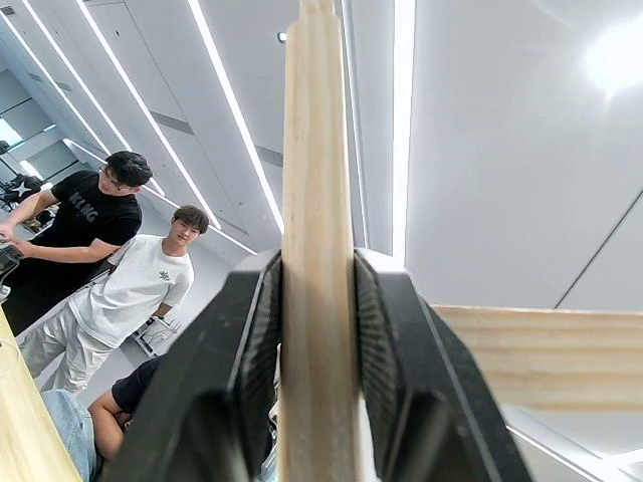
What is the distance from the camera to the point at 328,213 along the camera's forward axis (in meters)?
0.095

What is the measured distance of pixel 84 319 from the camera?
1519mm

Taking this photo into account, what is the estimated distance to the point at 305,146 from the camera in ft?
0.345

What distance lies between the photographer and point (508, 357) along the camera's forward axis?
0.098m

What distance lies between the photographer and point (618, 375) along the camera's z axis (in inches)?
3.86

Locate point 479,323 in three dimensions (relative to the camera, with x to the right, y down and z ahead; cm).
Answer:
(5.3, 2.5, 10.0)

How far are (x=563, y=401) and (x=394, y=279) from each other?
0.074 metres

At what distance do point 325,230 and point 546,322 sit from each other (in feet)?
0.266

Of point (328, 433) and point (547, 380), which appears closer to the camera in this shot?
point (328, 433)

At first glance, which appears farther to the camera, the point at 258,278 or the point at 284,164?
the point at 284,164

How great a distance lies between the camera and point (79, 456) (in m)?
0.877

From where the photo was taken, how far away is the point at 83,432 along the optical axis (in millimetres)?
925

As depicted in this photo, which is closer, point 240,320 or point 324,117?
point 240,320

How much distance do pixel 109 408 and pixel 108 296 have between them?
0.710m

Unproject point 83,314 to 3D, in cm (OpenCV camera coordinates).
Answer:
(-118.1, 33.0, 152.7)

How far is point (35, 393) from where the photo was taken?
87.7 cm

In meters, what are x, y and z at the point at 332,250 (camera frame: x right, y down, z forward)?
(0.004, 0.000, 0.090)

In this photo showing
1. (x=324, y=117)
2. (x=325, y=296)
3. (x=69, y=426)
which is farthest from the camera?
(x=69, y=426)

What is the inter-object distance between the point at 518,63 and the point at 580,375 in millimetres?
1777

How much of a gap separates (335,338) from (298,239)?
31 mm

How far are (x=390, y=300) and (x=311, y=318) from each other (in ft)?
0.082

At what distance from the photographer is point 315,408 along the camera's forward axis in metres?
0.076

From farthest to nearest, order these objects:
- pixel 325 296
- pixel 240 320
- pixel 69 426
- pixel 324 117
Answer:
1. pixel 69 426
2. pixel 324 117
3. pixel 325 296
4. pixel 240 320
